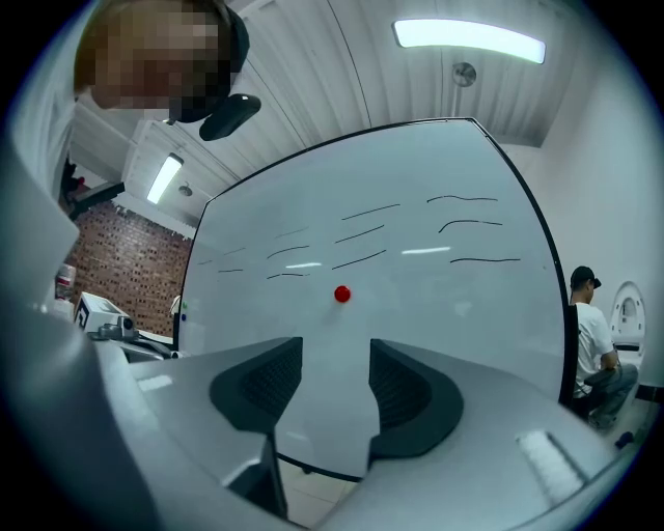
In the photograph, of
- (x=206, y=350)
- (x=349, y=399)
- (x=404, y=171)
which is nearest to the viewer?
(x=349, y=399)

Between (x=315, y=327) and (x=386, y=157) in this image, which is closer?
(x=315, y=327)

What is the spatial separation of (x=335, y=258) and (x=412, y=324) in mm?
182

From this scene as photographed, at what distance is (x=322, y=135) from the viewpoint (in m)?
1.419

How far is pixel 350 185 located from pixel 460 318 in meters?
0.359

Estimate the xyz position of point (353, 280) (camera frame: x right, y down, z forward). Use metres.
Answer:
(0.035, 0.033, 0.284)

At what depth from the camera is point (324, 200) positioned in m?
0.374

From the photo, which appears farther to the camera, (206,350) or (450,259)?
(206,350)

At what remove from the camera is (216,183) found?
195.7 cm

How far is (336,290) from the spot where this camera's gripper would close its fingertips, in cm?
17.6

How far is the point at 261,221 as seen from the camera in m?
0.443

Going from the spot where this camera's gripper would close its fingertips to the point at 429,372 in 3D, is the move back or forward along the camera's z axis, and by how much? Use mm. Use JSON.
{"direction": "back", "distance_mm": 54}

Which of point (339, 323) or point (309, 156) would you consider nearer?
point (339, 323)

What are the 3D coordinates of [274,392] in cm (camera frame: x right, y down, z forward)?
(-3.0, 6.7, 6.4)

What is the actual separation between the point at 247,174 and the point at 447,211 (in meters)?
2.495

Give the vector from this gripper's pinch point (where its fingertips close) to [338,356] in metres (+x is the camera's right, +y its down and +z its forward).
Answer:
(0.015, 0.110, 0.143)

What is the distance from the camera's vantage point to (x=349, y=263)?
297 mm

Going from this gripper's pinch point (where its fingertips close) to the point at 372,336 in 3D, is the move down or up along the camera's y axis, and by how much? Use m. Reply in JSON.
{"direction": "down", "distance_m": 0.069}

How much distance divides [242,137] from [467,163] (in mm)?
2124

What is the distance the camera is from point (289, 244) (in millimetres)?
369

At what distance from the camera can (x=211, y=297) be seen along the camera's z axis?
17.30 inches

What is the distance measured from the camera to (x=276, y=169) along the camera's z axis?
520 millimetres

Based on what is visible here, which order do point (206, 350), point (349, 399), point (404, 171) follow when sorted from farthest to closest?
point (206, 350)
point (404, 171)
point (349, 399)

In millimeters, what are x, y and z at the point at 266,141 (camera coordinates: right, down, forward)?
(-780, -1396, 1454)

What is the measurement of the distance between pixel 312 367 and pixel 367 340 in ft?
0.383

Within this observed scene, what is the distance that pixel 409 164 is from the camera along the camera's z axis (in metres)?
0.318

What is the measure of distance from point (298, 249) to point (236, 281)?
0.732 ft
